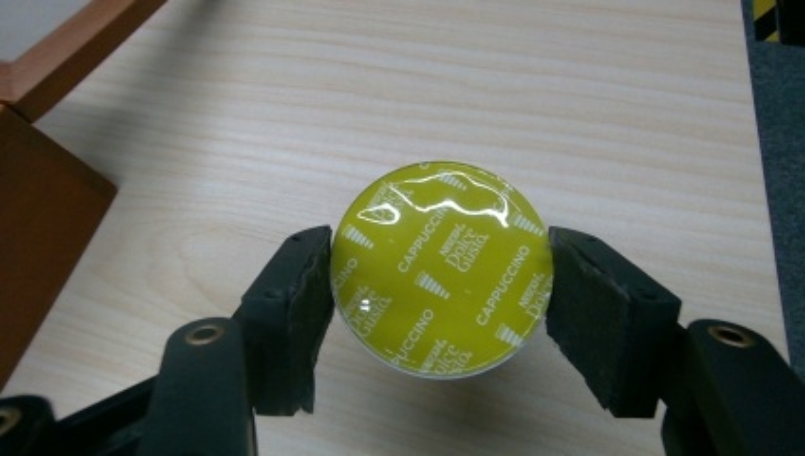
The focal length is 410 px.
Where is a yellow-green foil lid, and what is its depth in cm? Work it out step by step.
Location: (443, 268)
Edge pixels: (331, 269), (551, 269)
Apparent size = 551 - 331 = 220 px
Real size ≈ 4.7 cm
Distance = focal length * real size / apparent size = 410 * 4.7 / 220 = 8.8 cm
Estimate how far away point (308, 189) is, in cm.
16.7
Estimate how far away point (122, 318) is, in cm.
15.0
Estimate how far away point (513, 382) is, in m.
0.13
